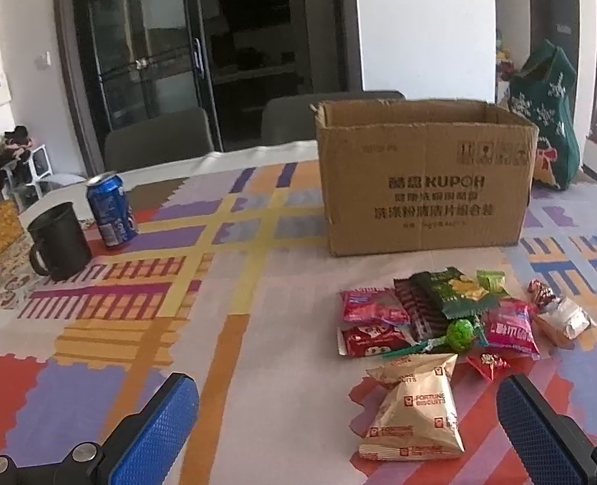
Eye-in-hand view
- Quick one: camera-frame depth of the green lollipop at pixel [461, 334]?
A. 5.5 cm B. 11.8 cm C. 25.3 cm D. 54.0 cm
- C. 25.3 cm
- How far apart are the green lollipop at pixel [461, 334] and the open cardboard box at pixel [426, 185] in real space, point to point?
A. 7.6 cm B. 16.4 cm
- B. 16.4 cm
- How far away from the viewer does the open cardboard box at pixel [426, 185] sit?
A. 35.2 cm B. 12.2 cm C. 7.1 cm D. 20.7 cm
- A. 35.2 cm
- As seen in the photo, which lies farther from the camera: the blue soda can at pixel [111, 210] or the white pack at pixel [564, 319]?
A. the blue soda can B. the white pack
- A. the blue soda can
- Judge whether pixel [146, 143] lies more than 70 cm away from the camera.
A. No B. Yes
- B. Yes
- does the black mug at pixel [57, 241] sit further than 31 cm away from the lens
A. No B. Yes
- B. Yes
